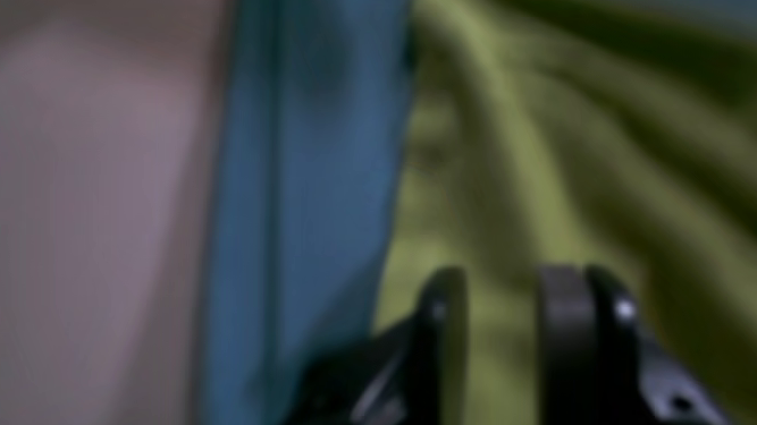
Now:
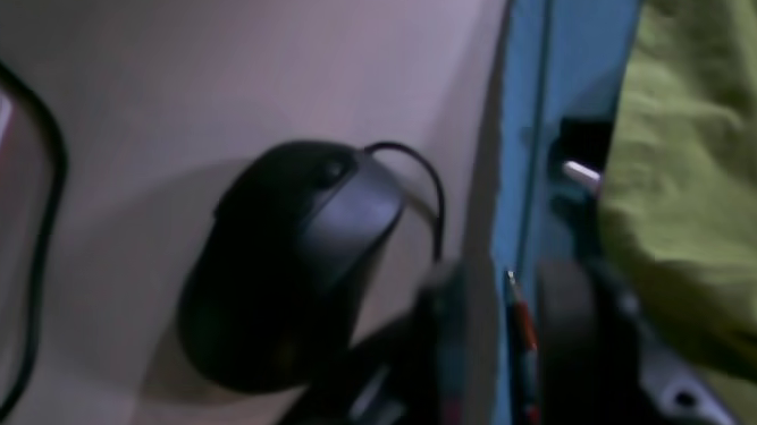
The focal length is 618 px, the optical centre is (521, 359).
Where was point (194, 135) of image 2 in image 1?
out of view
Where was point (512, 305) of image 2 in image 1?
out of view
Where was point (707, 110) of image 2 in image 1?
[493, 307]
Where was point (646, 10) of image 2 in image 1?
[410, 161]
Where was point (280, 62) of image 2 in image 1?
out of view
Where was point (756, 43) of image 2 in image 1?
[548, 197]
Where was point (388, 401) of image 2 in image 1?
on the gripper
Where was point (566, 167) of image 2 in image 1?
out of view
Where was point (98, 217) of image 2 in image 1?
out of view
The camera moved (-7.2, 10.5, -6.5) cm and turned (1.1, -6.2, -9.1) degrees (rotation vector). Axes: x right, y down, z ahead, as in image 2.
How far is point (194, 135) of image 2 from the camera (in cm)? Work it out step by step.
Match in image 1: out of view, so can't triangulate
Depth by eye ≈ 26.0 cm
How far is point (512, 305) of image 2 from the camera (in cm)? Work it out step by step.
Match in image 1: out of view, so can't triangulate
Depth by eye ≈ 24.3 cm
